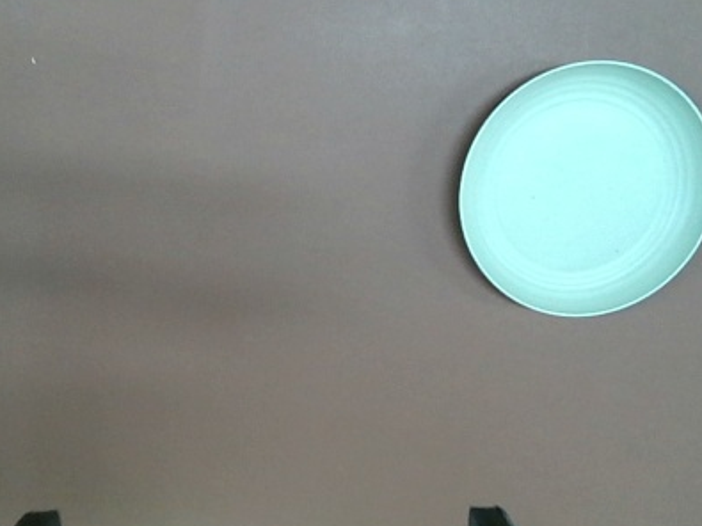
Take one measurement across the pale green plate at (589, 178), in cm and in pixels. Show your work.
True size ≈ 22.6 cm
Edges: (588, 63), (588, 315)
Size in pixels = 315 - 63 = 252 px
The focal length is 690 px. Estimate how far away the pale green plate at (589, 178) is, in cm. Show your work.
Distance from the camera = focal length · true size / size in pixels = 690 · 22.6 / 252 = 61.9 cm
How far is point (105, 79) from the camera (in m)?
0.604
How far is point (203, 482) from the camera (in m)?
0.708
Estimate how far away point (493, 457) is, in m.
0.694
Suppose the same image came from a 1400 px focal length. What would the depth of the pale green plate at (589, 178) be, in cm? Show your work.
Distance from the camera = focal length · true size / size in pixels = 1400 · 22.6 / 252 = 125.6 cm
